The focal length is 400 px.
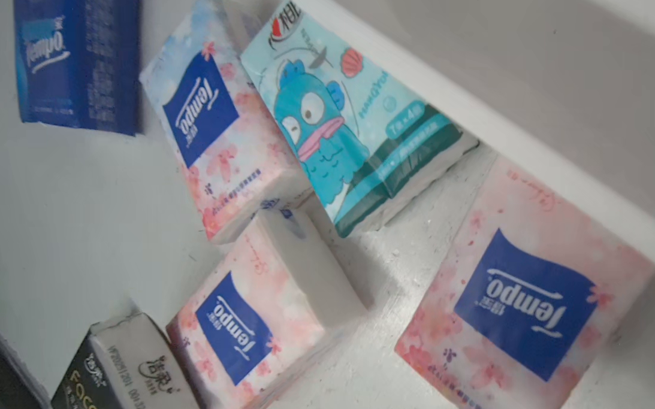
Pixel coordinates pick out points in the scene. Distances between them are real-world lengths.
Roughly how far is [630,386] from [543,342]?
1.66 inches

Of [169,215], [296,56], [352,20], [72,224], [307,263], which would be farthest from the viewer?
[72,224]

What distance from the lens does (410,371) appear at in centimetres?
14.3

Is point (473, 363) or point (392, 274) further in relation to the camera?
point (392, 274)

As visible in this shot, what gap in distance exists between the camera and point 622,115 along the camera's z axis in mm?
100

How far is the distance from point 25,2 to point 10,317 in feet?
0.622

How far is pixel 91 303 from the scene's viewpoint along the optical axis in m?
0.266

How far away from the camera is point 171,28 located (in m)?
0.213

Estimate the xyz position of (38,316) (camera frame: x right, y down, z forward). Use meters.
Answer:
(-0.171, 0.066, 0.298)

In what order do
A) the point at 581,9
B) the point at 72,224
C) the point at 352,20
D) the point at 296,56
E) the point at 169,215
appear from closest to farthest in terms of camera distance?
the point at 352,20 → the point at 581,9 → the point at 296,56 → the point at 169,215 → the point at 72,224

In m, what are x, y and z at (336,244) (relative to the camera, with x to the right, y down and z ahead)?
(0.005, 0.015, 0.162)

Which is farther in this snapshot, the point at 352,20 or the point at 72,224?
the point at 72,224

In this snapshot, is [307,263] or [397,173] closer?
[397,173]

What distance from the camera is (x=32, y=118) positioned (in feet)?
0.760

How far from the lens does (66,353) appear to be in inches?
11.14

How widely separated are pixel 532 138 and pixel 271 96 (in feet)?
0.319

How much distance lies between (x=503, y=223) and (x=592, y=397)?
0.065 metres

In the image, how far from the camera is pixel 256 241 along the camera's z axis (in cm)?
15.6

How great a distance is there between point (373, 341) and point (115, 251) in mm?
162

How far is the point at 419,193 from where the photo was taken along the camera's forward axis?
0.455ft

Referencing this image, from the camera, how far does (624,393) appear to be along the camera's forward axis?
0.337 feet

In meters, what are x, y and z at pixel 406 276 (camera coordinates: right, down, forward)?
(0.029, 0.025, 0.143)

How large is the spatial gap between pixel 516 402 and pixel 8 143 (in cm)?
32.5
